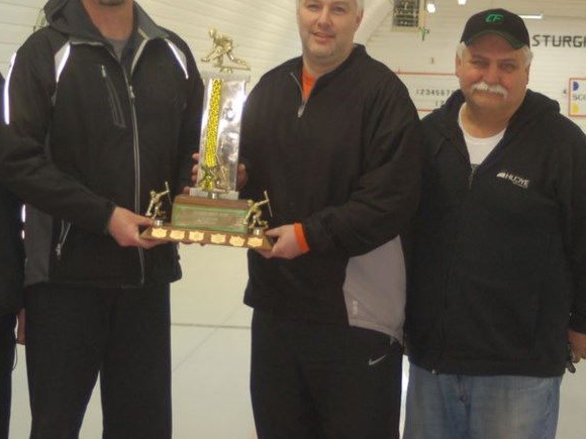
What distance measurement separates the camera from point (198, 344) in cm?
642

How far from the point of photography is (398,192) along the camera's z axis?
2375 millimetres

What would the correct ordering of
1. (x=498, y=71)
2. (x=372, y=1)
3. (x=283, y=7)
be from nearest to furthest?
(x=498, y=71) < (x=283, y=7) < (x=372, y=1)

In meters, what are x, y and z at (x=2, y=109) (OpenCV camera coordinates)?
(-0.82, -0.31, 2.45)

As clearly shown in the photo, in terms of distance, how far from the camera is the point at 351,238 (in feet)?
7.77

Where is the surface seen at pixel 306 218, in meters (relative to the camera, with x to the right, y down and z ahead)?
(0.04, 0.00, 2.45)

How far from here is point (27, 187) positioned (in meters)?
2.37

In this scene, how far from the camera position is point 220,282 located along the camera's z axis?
8775 millimetres

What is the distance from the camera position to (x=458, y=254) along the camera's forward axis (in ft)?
8.03

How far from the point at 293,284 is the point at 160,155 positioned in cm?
55

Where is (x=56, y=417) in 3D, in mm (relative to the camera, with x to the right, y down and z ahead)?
(-679, 568, 2515)

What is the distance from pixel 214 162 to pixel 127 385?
72 cm

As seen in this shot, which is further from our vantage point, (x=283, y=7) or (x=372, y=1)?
(x=372, y=1)

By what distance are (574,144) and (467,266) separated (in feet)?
1.42

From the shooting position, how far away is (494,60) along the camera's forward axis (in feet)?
7.96

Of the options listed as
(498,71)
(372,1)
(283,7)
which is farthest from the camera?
(372,1)

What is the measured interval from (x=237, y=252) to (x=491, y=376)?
26.9 feet

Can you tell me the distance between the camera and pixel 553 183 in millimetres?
2404

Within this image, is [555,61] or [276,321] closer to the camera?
[276,321]

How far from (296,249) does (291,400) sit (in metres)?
0.46

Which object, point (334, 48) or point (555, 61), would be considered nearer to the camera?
point (334, 48)

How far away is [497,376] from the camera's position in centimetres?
247

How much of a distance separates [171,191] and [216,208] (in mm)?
249
